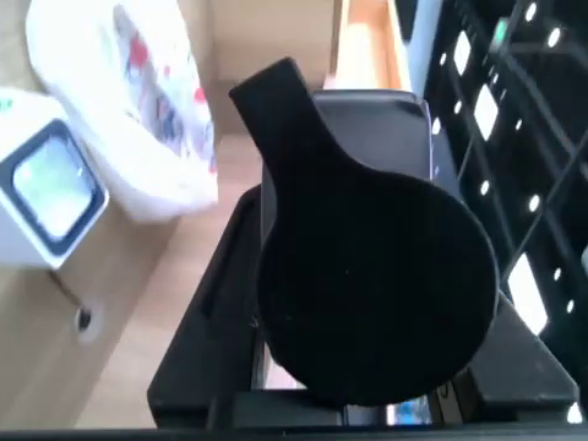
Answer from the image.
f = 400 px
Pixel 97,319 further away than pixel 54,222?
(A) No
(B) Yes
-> (B) Yes
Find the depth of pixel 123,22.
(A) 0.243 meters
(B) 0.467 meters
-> (B) 0.467 meters
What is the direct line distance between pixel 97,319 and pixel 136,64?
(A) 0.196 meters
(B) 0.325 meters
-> (B) 0.325 meters
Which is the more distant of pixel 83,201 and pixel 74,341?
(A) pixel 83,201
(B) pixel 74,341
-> (B) pixel 74,341
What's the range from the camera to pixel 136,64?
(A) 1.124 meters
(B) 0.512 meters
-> (B) 0.512 meters
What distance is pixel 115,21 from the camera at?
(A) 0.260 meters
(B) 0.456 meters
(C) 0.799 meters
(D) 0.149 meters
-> (B) 0.456 meters
